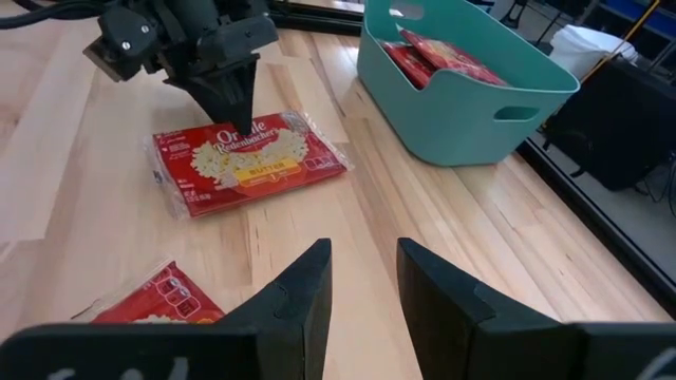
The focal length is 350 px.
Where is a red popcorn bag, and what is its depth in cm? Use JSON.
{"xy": [222, 169], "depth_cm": 30.7}
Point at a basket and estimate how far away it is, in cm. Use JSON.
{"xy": [463, 120], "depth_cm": 35.4}
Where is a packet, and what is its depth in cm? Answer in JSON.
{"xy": [414, 64], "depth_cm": 43.6}
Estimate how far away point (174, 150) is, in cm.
30.9
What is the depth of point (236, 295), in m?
0.245
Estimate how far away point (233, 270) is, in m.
0.257
